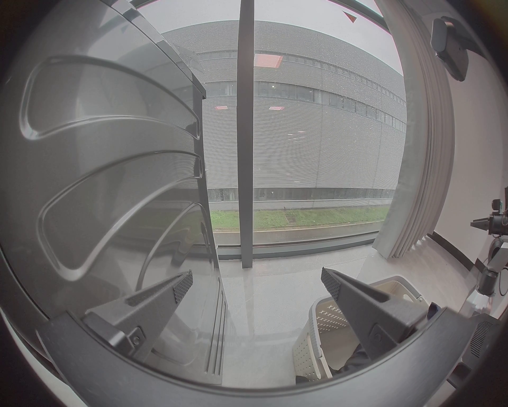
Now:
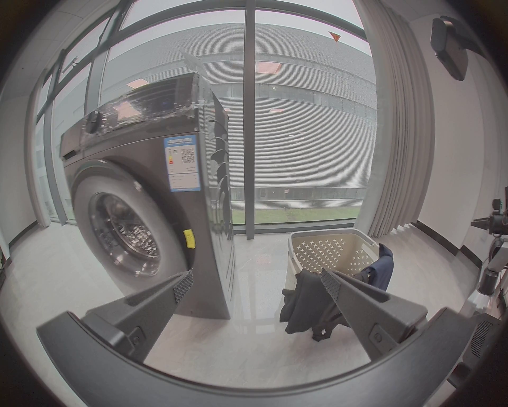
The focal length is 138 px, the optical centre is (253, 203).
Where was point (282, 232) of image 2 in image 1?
[288, 256]
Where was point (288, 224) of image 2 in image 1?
[293, 245]
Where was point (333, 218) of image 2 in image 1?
[349, 234]
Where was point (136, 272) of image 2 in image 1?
out of view
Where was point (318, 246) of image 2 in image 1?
hidden
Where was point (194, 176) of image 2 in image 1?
out of view
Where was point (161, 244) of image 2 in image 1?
out of view
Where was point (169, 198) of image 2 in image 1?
out of view
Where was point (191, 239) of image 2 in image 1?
out of view
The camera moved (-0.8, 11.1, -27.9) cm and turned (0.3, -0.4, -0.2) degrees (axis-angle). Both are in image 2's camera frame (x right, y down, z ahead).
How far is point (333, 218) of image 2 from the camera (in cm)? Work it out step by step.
Same point in image 1: (349, 234)
Lens distortion: too large to triangulate
Depth by eye: about 125.2 cm
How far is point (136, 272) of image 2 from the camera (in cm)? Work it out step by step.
Same point in image 1: out of view, so can't triangulate
Depth by eye: about 35.2 cm
